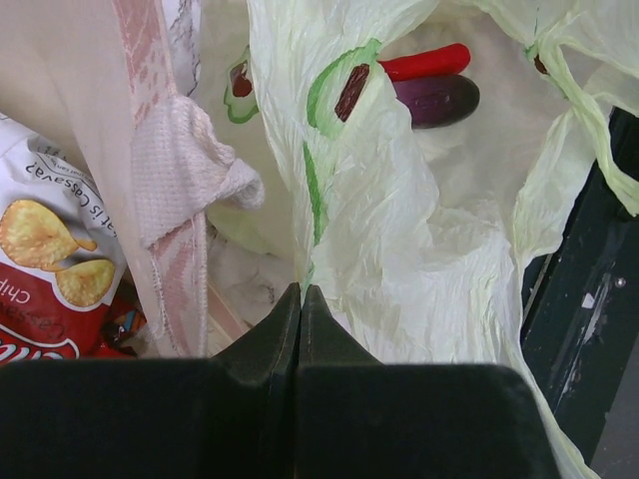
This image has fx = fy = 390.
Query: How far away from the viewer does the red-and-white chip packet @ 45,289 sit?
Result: 20.2 centimeters
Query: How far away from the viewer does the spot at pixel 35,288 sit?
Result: 19.8 centimeters
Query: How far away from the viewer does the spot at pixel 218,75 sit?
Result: 32.6 centimeters
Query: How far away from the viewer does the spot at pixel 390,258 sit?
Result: 15.0 centimeters
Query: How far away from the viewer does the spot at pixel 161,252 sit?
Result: 11.6 centimeters
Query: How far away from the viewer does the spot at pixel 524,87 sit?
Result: 39.9 centimeters
